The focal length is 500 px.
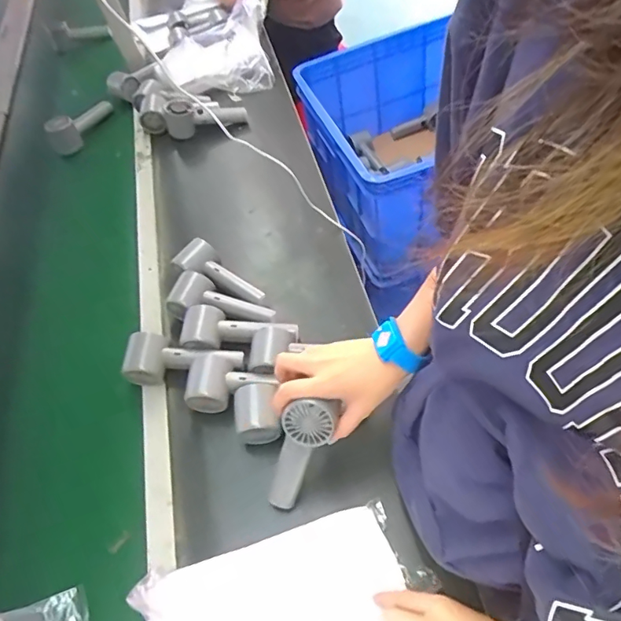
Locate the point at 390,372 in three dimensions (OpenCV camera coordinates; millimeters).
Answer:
(77, 60, 481)

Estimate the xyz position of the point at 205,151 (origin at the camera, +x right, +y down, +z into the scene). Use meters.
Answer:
(-0.203, -0.307, 0.964)

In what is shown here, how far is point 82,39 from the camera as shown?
131.3 cm

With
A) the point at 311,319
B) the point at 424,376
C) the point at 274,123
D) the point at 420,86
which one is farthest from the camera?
the point at 420,86

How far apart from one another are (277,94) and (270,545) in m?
0.90

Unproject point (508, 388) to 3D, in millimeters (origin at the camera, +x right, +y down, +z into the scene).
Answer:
(122, 48, 306)

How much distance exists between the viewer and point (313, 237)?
80.4 centimetres

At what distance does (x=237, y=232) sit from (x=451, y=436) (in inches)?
21.57

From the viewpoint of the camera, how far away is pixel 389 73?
4.150 ft

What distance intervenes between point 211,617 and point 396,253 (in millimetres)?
792

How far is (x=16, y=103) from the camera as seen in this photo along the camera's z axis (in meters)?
1.11

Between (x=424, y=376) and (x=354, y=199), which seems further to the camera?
(x=354, y=199)

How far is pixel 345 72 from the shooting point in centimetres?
123.6

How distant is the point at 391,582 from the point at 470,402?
294mm

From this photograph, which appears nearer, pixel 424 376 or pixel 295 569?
pixel 424 376

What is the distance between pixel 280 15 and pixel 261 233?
0.72 meters

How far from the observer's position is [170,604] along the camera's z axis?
1.647 ft

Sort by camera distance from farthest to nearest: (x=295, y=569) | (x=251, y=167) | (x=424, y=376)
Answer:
1. (x=251, y=167)
2. (x=295, y=569)
3. (x=424, y=376)

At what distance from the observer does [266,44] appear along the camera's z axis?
42.03 inches

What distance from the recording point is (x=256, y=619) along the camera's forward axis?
0.51 metres

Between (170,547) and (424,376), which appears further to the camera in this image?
(170,547)

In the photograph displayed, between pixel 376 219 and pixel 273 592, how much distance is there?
730 mm

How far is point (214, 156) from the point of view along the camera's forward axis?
95.9cm
